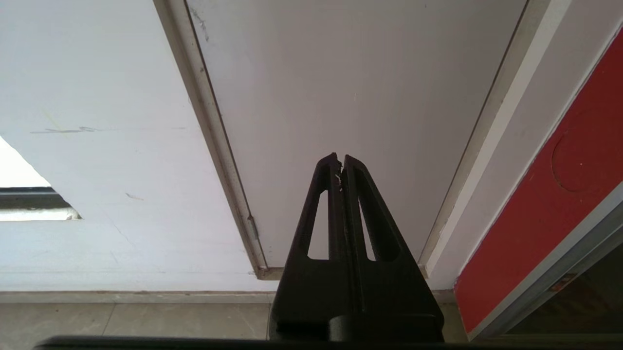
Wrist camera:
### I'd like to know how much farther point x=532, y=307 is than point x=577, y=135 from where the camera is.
approx. 213mm

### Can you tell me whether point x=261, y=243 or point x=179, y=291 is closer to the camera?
point x=261, y=243

